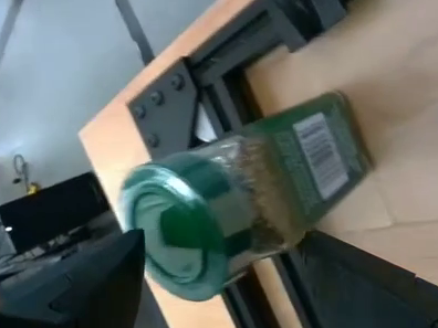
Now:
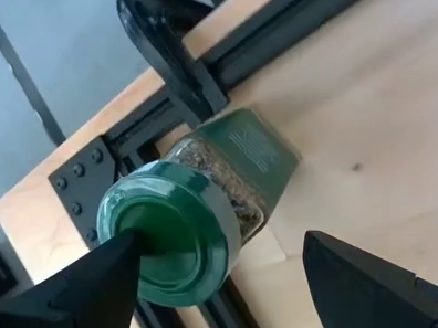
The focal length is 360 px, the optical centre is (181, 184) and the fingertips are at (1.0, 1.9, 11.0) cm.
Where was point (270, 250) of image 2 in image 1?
[370, 211]
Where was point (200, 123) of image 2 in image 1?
[304, 43]
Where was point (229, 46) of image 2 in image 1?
out of view
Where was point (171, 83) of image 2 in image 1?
out of view
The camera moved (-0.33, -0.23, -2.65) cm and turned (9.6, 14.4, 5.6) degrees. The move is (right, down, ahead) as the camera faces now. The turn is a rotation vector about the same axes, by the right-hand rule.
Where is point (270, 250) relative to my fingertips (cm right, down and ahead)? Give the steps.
Match in image 1: (370, 211)
Lens distortion: small
With the camera's turn undone = (370, 211) rotated by (-9.6, -14.4, -5.6) degrees = (273, 255)
Disparity in y = 255 - 250 = 5 px, too small to triangulate
Estimated depth ≈ 20.7 cm
Right of the camera = (x - centre x) * depth / focal length = (270 - 181) * 20.7 / 360 = 5.1 cm
Down from the camera = (y - centre y) * depth / focal length = (250 - 184) * 20.7 / 360 = 3.8 cm
From the fingertips = (right, down, depth) - fingertips = (5.1, 3.8, 20.7) - (1.0, 1.9, 11.0) = (4.1, 1.9, 9.7) cm
Between the fingers? no
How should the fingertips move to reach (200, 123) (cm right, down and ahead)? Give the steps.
Match in image 1: (304, 43)
Lens distortion: small
With the camera's turn undone = (304, 43) rotated by (-9.6, -14.4, -5.6) degrees = (196, 108)
Disparity in y = 108 - 123 = -15 px
Pixels from centre = 108 - 184 = -76 px
Depth = (focal length * move down - pixels from centre * move ahead) / disparity = (360 * (-0.23) - (-76) * (-2.65)) / (-15) = (-82.8 - 201.4) / (-15) = -284.2 / (-15) = 18.9 cm
Right of the camera = (x - centre x) * depth / focal length = (200 - 181) * 18.9 / 360 = 1.0 cm
Down from the camera = (y - centre y) * depth / focal length = (123 - 184) * 18.9 / 360 = -3.2 cm
From the fingertips = (right, down, depth) - fingertips = (1.0, -3.2, 18.9) - (1.0, 1.9, 11.0) = (0.0, -5.1, 7.9) cm
Between the fingers? no
